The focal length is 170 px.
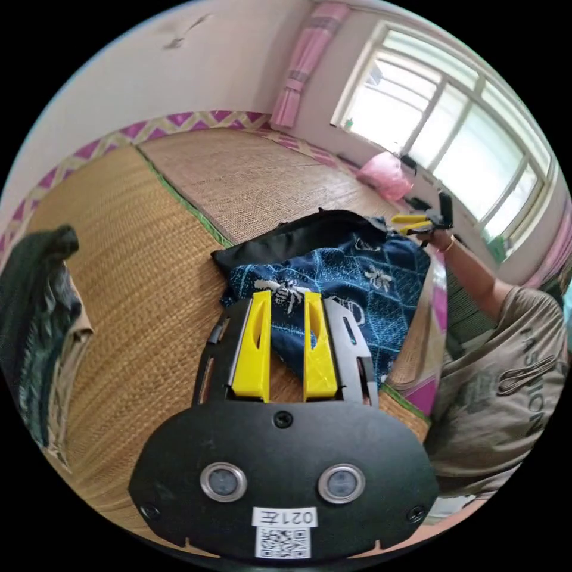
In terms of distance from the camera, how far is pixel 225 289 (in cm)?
25.2

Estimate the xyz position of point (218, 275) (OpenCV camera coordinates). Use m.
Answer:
(-0.113, -0.029, 0.265)

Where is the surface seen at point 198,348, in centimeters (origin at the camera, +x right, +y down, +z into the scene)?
(-11.8, 7.3, 19.8)

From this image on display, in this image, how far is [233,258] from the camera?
11.02 inches

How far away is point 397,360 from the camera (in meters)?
0.273

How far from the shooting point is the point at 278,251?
32.0 cm

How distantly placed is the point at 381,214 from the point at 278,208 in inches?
20.36

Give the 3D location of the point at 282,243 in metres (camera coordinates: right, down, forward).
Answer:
(-0.010, -0.101, 0.334)

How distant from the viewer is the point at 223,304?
24.0 cm

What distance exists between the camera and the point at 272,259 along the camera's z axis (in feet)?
1.002

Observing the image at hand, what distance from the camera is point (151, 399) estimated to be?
5.67 inches

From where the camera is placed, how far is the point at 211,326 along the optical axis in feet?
0.703

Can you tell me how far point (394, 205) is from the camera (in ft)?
2.684
